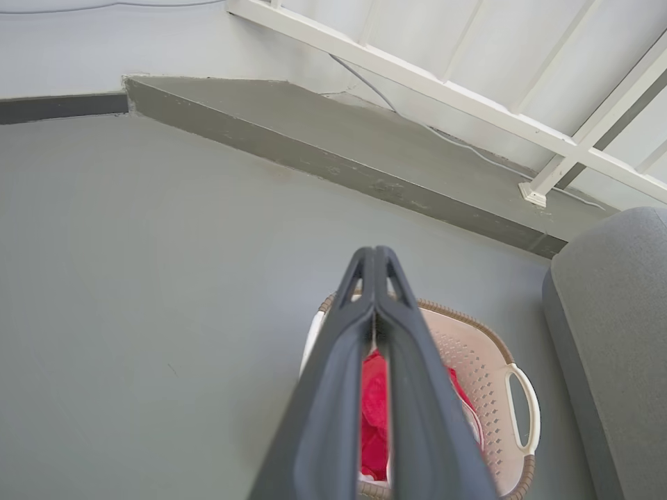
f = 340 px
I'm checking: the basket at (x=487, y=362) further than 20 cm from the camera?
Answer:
yes
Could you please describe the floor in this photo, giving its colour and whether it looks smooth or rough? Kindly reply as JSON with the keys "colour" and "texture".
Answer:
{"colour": "grey", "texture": "smooth"}
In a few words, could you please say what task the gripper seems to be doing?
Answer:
Possibly handling laundry in a basket
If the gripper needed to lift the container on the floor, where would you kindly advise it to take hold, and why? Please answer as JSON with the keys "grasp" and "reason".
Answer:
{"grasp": "one of the white side handles", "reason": "the handle has an opening that the gripper can close around"}
